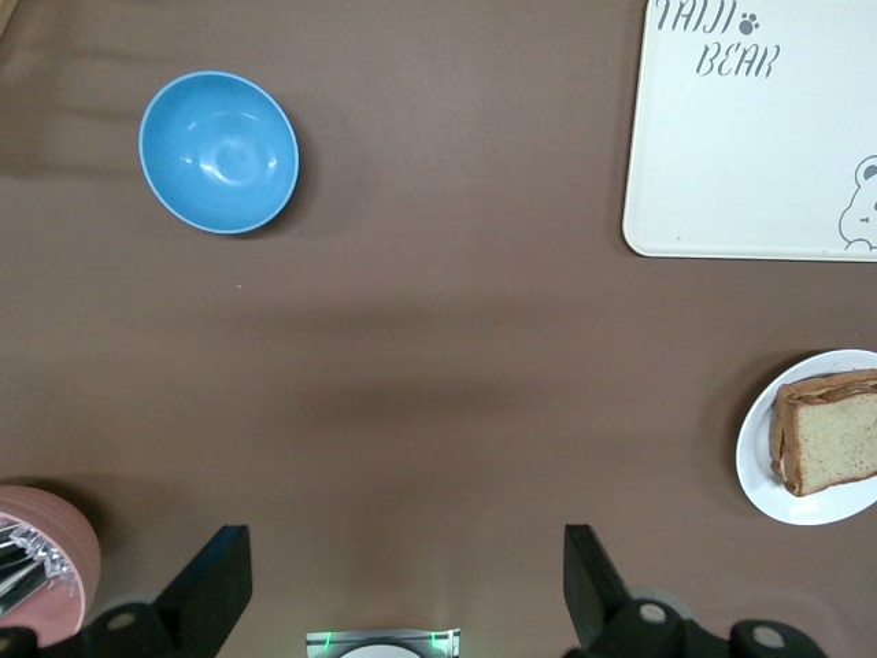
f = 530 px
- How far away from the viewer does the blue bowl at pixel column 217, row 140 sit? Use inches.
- Roughly 19.1 inches from the viewpoint.
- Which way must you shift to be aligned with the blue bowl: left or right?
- The blue bowl? left.
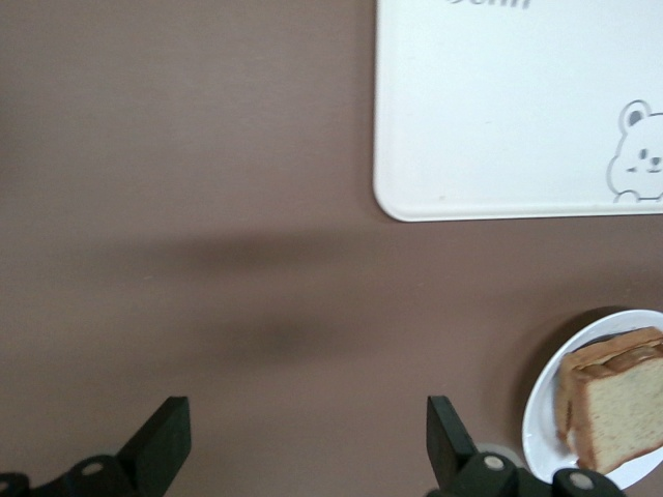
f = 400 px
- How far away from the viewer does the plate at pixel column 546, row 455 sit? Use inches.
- Roughly 17.0 inches from the viewpoint.
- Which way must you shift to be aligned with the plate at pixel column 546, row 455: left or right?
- The plate at pixel column 546, row 455? right.
